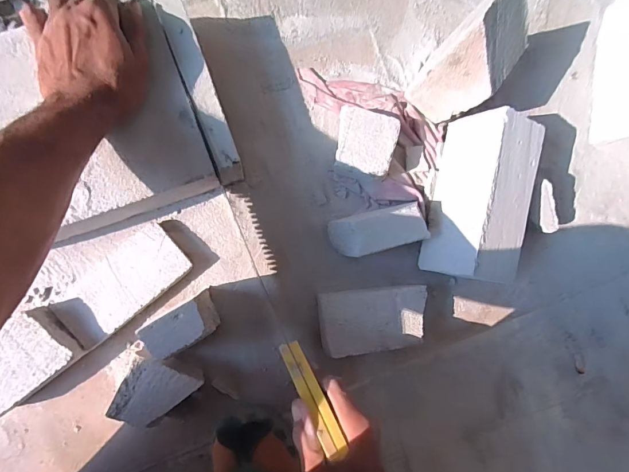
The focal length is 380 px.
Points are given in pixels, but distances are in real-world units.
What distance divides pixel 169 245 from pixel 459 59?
38.4 centimetres

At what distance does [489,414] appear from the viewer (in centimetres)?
52.9

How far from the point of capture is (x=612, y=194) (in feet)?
1.854

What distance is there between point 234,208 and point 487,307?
372 mm

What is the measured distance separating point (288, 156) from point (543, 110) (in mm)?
374

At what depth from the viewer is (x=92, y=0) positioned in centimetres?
36.8

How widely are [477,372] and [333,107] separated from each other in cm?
41.7

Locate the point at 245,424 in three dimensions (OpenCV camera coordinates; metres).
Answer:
(-0.087, 0.236, 0.462)

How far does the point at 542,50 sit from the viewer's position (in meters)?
0.555

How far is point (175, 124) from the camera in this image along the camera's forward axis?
411 millimetres

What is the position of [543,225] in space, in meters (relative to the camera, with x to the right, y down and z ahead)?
(0.297, -0.013, 0.494)

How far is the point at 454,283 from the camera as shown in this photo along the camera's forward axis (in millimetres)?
521

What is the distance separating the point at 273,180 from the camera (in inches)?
19.41

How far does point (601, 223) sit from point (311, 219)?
0.433m

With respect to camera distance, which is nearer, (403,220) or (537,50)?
(403,220)

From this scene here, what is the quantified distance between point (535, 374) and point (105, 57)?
0.658 metres

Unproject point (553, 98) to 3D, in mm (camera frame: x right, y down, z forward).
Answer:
(345, -196, 560)

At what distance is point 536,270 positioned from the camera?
54.0 centimetres

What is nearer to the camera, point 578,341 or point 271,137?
point 271,137

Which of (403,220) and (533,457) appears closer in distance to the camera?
(403,220)

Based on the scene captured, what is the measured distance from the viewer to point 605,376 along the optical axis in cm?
55.5
